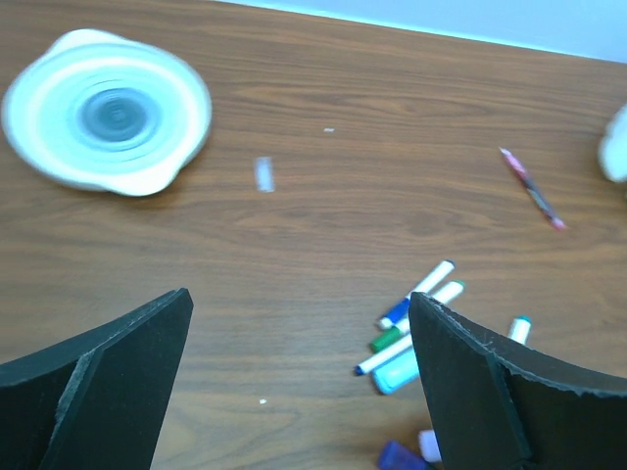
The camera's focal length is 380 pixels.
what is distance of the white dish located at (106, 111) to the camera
Approx. 40 cm.
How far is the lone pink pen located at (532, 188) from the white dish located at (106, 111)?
Approx. 51 cm.
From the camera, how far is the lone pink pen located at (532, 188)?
Approx. 49 cm.
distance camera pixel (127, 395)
Approx. 10 cm.
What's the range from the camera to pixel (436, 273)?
Approx. 40 cm.
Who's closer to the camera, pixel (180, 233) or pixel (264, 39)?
Pixel (180, 233).
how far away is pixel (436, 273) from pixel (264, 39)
Approx. 37 cm.
